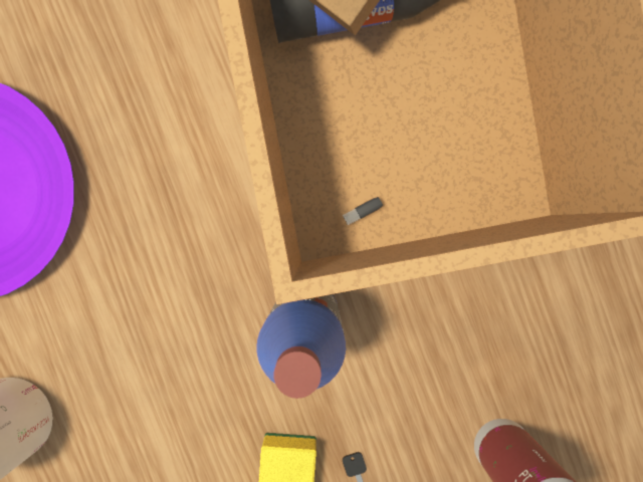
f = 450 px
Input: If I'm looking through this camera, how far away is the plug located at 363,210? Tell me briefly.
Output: The estimated depth of the plug located at 363,210 from the camera is 465 mm.
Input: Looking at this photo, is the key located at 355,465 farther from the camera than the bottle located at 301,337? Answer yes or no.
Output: yes
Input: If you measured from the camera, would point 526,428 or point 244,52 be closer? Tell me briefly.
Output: Between point 244,52 and point 526,428, the nearer to the camera turns out to be point 244,52.
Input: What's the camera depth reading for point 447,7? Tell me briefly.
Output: The depth of point 447,7 is 471 mm.
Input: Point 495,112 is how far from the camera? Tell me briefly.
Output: Relative to the camera, point 495,112 sits at a depth of 476 mm.
